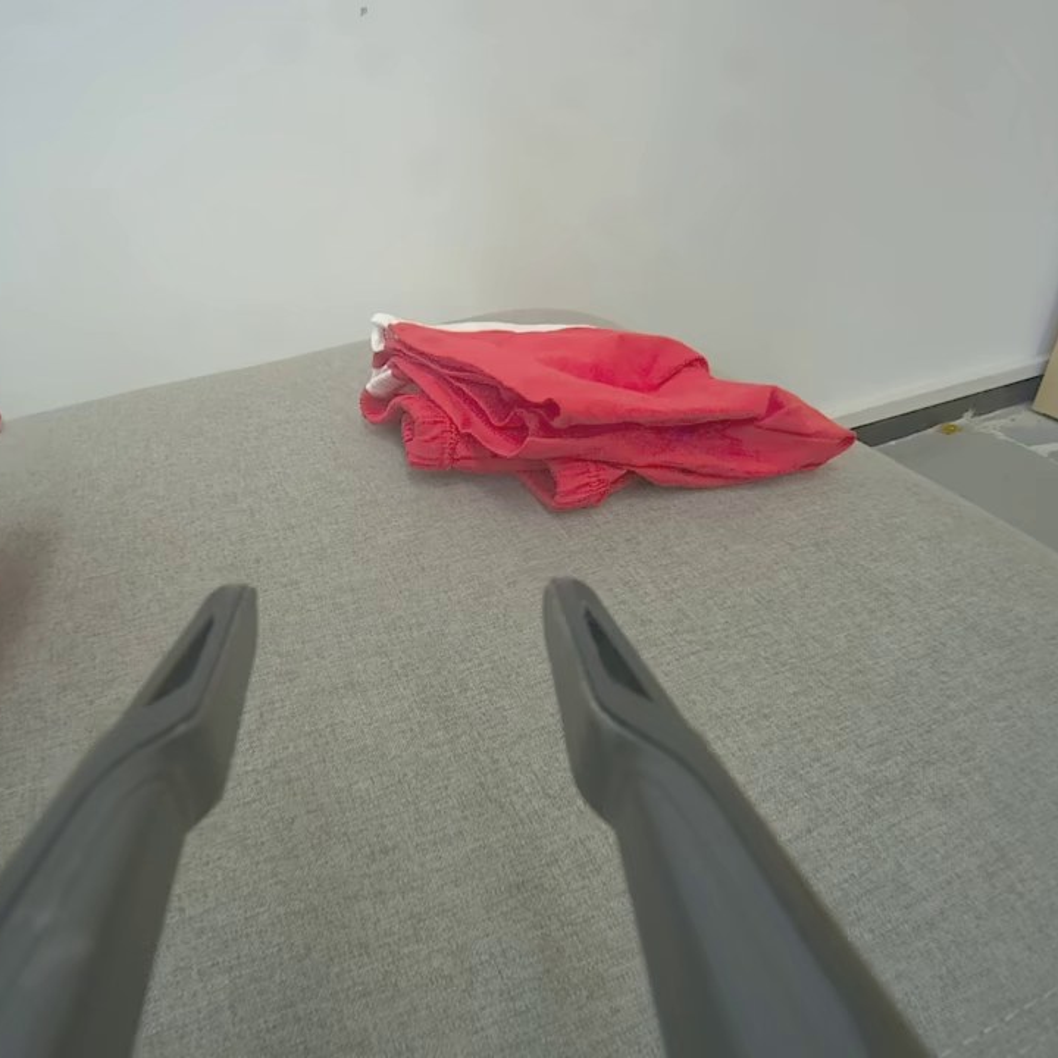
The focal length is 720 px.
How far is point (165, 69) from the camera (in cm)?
52.3
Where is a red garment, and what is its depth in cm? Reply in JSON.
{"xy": [559, 406], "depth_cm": 26.0}
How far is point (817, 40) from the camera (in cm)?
64.3
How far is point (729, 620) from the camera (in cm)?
24.3
